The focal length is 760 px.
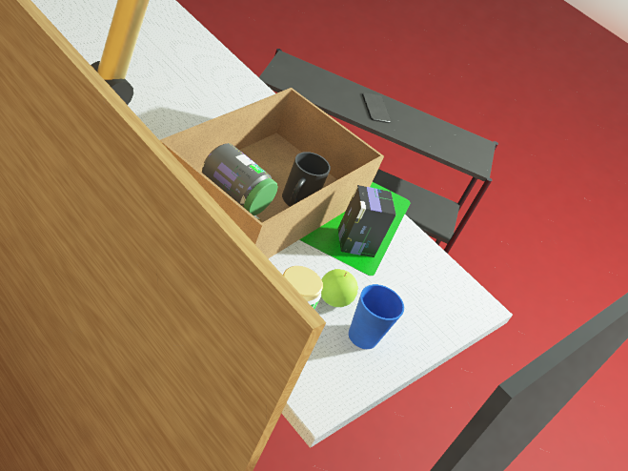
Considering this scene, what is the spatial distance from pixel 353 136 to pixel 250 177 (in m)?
0.315

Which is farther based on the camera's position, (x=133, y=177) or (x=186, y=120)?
(x=186, y=120)

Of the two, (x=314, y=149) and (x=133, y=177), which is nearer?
(x=133, y=177)

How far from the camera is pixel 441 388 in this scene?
102.47 inches

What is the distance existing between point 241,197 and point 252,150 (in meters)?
0.304

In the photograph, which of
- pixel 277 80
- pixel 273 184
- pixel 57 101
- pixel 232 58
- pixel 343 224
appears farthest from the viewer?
pixel 277 80

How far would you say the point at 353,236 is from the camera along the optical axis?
4.793ft

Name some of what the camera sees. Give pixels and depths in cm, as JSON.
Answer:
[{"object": "jar", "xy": [240, 177], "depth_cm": 135.1}, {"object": "cup", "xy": [370, 324], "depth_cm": 127.1}, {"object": "box", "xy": [366, 221], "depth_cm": 143.6}, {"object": "mug", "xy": [304, 180], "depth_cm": 147.5}]

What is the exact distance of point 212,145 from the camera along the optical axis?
1.517 metres

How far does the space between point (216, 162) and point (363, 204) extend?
28.2 cm

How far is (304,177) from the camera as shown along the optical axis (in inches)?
58.28

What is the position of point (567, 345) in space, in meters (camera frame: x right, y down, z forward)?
(0.310, 0.135, 0.938)

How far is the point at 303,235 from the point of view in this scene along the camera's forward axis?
147.7 centimetres

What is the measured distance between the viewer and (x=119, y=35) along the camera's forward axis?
1392 millimetres

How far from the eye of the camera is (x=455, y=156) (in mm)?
2540

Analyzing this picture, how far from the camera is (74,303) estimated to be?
1.241m

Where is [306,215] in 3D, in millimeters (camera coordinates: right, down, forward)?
(-14, -37, 1423)

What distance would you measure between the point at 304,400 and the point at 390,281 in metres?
0.356
